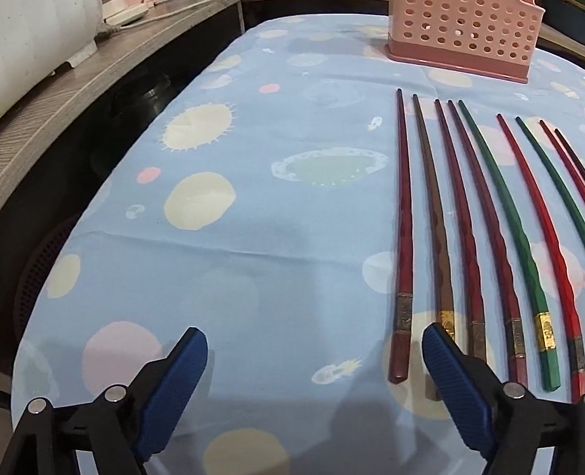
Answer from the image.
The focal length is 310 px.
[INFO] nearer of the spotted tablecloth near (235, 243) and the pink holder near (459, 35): spotted tablecloth
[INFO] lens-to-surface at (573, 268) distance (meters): 0.13
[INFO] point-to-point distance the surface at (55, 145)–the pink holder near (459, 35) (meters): 0.70
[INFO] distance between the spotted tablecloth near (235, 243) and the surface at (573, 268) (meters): 0.20
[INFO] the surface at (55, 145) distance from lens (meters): 0.47
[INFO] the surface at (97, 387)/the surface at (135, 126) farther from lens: surface at (135, 126)
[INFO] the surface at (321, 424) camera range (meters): 0.11
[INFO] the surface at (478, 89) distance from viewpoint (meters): 0.25
